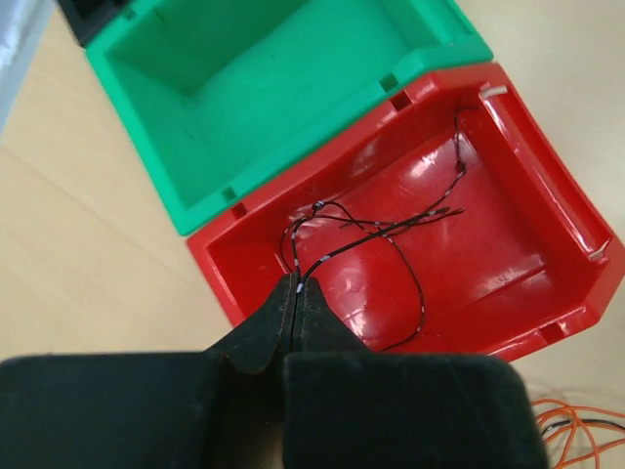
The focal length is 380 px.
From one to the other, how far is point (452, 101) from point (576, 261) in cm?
9.9

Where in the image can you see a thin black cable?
(400, 230)

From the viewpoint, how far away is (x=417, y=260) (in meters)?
0.236

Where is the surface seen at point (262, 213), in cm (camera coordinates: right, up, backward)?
(-2.7, 1.3, -19.2)

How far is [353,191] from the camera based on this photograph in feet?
0.800

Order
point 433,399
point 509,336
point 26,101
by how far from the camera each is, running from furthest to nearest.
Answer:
point 26,101, point 509,336, point 433,399

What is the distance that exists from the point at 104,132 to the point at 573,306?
1.075 feet

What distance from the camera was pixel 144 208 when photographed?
0.291 m

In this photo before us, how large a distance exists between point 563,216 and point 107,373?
0.655ft

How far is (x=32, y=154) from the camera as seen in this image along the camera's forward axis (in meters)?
0.319

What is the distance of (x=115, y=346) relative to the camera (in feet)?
0.989

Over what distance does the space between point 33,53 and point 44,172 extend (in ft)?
0.338

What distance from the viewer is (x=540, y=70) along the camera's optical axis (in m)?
0.217

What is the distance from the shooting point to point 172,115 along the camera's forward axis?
9.30 inches

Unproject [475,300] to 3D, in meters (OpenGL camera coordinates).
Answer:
(0.096, -0.036, -0.228)

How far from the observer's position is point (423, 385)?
0.105 feet

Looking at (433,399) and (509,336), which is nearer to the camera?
(433,399)

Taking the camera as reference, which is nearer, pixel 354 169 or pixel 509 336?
pixel 509 336
